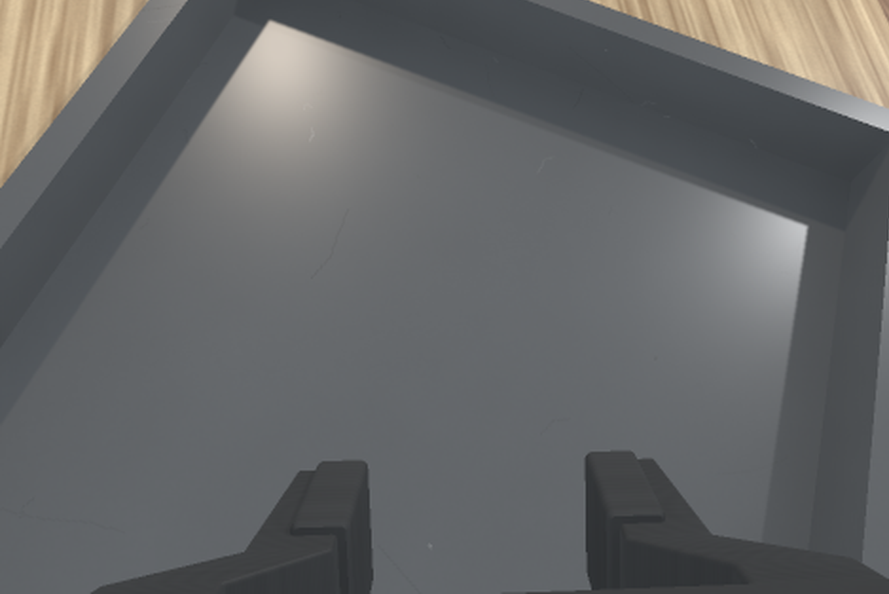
range to the tray at (x=442, y=274) from gripper tips:
64 mm.
range to point (x=584, y=152) from gripper tips:
100 mm.
range to point (x=160, y=386) from gripper tips:
69 mm.
range to point (x=882, y=255) from gripper tips:
105 mm.
